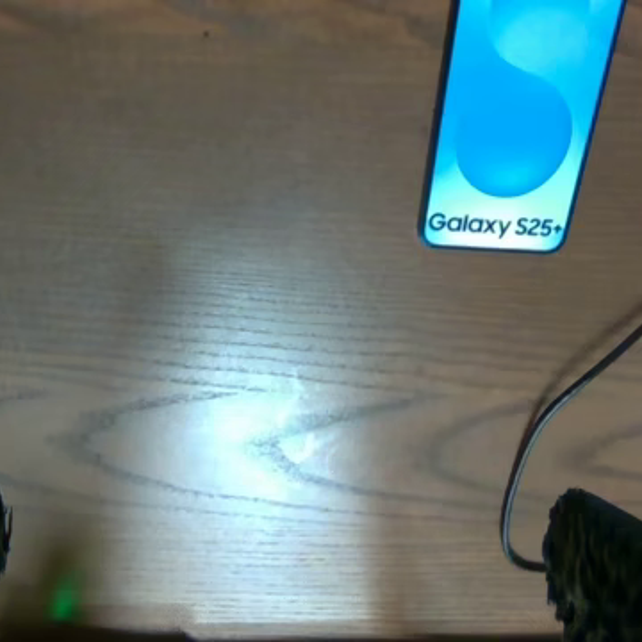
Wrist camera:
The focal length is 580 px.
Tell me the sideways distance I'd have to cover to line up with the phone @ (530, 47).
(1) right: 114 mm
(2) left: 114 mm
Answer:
1
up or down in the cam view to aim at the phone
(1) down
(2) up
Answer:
2
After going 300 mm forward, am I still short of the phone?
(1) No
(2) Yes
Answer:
1
